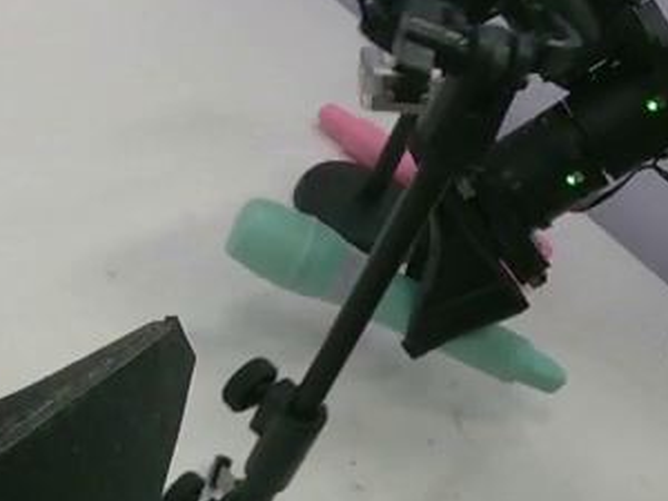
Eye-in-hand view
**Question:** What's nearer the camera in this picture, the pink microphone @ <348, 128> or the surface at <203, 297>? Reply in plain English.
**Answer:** The surface at <203, 297> sits closer.

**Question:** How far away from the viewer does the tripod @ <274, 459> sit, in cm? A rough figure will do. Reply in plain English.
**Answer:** I'd estimate 32 cm.

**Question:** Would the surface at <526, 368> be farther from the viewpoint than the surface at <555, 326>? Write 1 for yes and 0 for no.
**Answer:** 0

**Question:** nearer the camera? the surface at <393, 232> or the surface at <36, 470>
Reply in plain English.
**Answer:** Looks like the surface at <36, 470>.

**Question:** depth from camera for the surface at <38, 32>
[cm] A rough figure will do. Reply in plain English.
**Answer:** It's 72 cm away.

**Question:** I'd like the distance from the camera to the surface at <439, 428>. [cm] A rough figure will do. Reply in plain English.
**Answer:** Close to 56 cm.

